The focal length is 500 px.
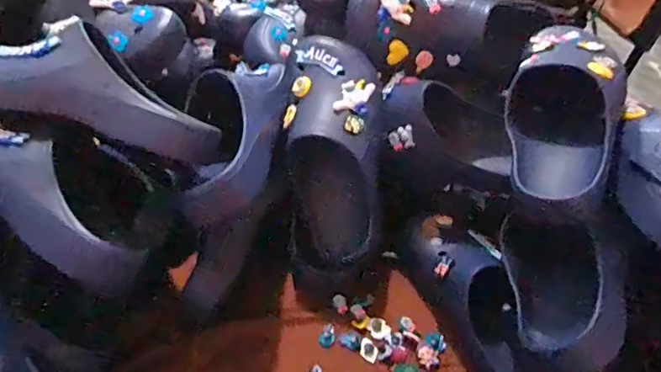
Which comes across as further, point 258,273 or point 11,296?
point 258,273

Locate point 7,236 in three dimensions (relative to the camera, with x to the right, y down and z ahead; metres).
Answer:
(-0.314, 0.050, 0.490)

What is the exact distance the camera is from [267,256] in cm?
63.2

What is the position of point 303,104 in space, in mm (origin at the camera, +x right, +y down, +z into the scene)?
(-32, -96, 598)

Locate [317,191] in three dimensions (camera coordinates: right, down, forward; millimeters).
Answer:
(-17, 7, 649)

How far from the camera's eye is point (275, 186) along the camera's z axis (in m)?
0.63

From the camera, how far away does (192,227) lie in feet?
1.95

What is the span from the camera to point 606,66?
21.56 inches

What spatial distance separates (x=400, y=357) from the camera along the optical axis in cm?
57.4

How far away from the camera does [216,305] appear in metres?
0.60

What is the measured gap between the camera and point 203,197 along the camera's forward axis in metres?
0.60

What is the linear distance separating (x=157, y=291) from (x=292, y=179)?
207mm

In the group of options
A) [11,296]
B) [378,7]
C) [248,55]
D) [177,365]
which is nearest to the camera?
[11,296]

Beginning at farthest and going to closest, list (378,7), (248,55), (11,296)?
(248,55) > (378,7) > (11,296)

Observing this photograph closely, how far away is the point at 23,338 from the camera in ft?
1.64

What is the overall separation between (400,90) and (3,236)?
0.46 meters

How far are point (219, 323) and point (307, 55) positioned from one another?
337 mm

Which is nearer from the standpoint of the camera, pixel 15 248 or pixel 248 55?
pixel 15 248

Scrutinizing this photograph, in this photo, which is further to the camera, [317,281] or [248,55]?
[248,55]

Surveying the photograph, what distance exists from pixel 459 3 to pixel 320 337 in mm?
434

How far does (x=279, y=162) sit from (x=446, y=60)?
0.26 meters

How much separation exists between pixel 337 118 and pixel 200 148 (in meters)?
0.17

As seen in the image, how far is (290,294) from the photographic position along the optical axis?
0.63 m
